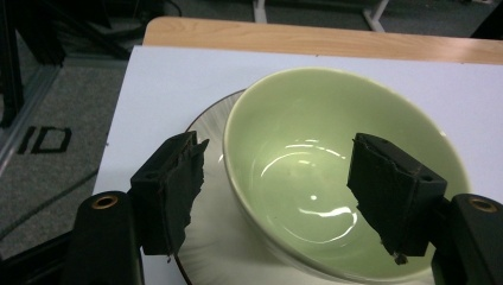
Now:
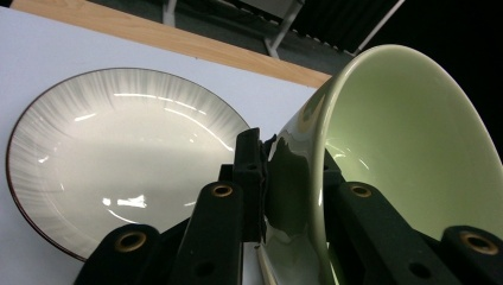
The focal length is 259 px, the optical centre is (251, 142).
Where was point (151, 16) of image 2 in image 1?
[243, 16]
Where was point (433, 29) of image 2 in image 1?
out of view
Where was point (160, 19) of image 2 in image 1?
[252, 17]
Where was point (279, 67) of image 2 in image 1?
[411, 43]
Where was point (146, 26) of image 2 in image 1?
[256, 31]
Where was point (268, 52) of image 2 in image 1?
[370, 26]
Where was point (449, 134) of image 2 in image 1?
out of view
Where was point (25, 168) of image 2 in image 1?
hidden
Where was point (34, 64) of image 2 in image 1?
[169, 97]
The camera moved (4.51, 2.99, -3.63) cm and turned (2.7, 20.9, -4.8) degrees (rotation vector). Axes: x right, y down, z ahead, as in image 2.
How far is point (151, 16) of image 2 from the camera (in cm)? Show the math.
Match in image 1: (243, 16)
Lens distortion: small
Without the rotation = (243, 16) rotated by (-2.7, -20.9, 4.8) degrees = (155, 18)
Disparity in x = 155 − 151 = 4 px, too small to triangulate
Depth ≈ 146.7 cm
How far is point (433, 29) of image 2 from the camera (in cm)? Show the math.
Match in image 1: out of view, so can't triangulate
Depth ≈ 119.3 cm
